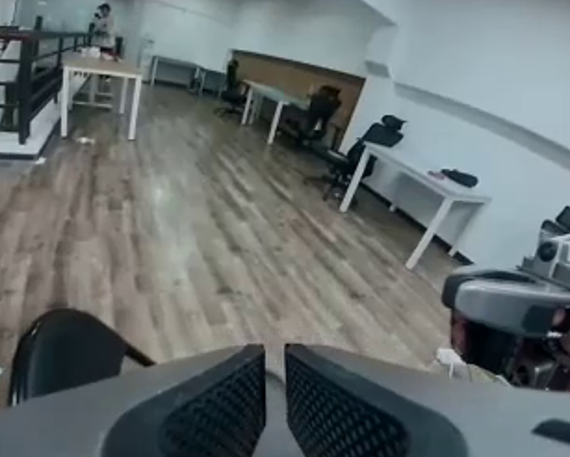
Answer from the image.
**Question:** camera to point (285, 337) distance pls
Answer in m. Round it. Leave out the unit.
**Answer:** 1.3

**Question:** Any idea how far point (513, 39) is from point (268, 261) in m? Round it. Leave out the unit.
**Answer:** 3.1

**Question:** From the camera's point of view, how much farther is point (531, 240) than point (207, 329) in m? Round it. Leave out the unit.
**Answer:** 0.9

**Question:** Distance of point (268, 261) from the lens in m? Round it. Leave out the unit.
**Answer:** 1.8

